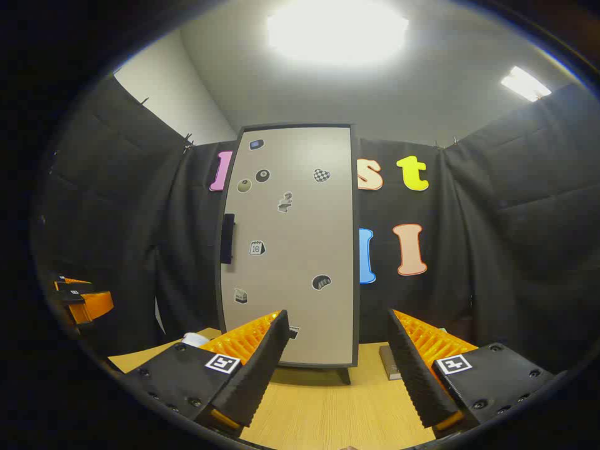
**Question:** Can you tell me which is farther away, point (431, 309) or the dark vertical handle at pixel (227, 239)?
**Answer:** point (431, 309)

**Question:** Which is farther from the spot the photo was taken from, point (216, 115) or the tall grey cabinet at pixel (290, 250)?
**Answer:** point (216, 115)

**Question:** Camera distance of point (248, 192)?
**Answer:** 21.1 inches

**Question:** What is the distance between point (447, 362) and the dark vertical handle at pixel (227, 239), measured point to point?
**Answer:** 19.6 inches

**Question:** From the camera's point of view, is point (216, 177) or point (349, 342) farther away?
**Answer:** point (216, 177)

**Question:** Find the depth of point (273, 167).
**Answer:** 21.2 inches

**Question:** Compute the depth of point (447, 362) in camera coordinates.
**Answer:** 1.9 inches

